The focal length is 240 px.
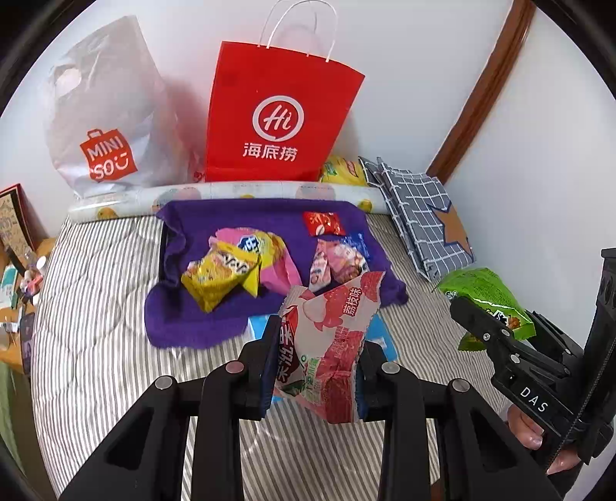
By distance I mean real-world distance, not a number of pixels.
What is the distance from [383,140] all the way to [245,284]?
52.9 cm

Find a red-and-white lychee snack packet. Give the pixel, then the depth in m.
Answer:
(327,346), 0.094 m

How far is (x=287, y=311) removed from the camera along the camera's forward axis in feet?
0.365

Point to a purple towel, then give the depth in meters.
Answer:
[184, 323], 0.216 meters

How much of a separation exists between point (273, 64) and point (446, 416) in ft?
1.302

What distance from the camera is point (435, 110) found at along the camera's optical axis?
1.657 feet

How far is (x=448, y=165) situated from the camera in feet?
2.088

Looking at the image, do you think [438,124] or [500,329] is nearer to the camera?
[500,329]

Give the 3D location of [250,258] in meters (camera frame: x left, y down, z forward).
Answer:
(0.069, -0.004, 0.259)

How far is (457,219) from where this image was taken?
0.567 meters

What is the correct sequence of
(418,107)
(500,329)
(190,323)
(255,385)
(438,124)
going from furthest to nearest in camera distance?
(438,124)
(418,107)
(190,323)
(500,329)
(255,385)

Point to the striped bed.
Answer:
(96, 308)

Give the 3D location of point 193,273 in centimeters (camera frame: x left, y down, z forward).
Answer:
(12.1, 1.1, 21.9)

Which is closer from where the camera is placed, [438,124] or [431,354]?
[431,354]

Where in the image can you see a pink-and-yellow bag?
(269, 255)

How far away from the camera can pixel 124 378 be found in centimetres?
17.8

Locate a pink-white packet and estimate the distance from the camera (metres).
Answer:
(334, 261), 0.331 metres

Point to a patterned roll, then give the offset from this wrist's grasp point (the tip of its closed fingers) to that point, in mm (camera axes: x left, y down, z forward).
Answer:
(231,192), offset (130, -146, 222)

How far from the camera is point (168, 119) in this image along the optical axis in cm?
26.6

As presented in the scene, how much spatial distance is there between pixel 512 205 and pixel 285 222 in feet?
2.018

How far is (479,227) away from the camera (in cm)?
58.9

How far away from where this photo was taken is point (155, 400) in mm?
52

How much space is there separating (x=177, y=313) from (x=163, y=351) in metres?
0.049
